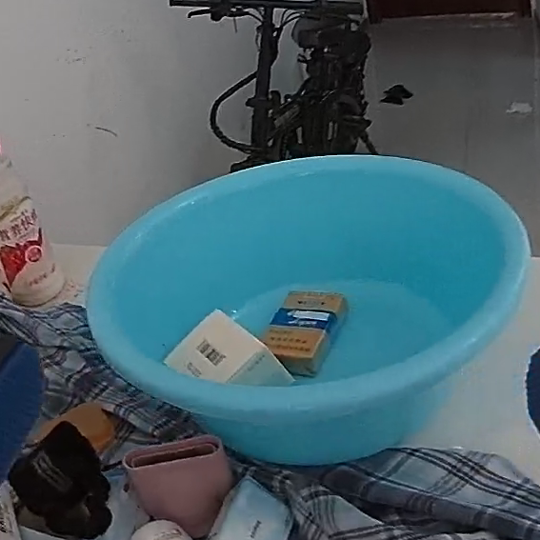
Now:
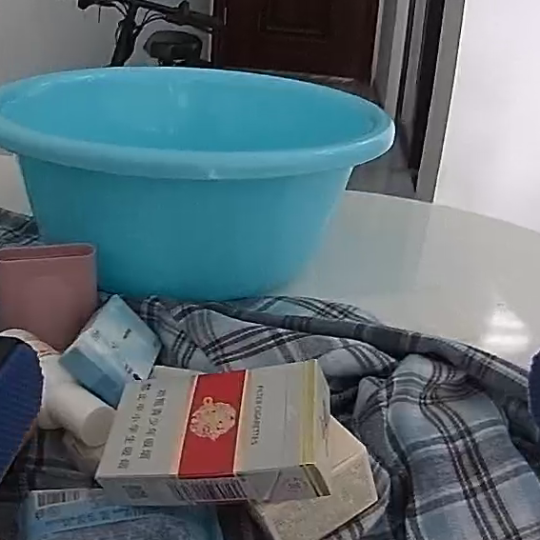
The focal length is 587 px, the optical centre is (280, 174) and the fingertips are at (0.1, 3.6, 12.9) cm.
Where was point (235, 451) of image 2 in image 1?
out of view
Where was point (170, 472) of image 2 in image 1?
out of view
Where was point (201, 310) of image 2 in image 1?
[327, 495]
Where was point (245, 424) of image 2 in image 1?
out of view
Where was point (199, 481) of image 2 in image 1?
out of view
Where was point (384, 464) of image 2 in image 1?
out of view
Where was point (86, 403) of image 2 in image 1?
out of view
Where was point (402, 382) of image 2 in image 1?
out of view
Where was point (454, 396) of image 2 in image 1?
out of view
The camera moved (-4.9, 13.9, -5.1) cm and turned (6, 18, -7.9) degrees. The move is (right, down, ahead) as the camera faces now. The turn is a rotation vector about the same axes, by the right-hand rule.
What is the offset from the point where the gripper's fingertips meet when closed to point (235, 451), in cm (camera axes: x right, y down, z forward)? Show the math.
Same point in image 1: out of view, so can't triangulate
Depth by eye ≈ 19.8 cm
Right of the camera ≈ -1.7 cm
Down from the camera ≈ 10.2 cm
From the fingertips = (right, down, depth) - fingertips = (-1.7, 10.2, 19.8) - (0.1, 3.6, 12.9) = (-1.8, 6.6, 6.9) cm
Is that point where the fingertips would close? no
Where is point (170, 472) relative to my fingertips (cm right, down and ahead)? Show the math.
Same point in image 1: out of view, so can't triangulate
Depth by eye ≈ 19.4 cm
Right of the camera ≈ -4.0 cm
Down from the camera ≈ 11.0 cm
From the fingertips = (right, down, depth) - fingertips = (-4.0, 11.0, 19.4) - (0.1, 3.6, 12.9) = (-4.1, 7.4, 6.5) cm
Is that point where the fingertips would close? no
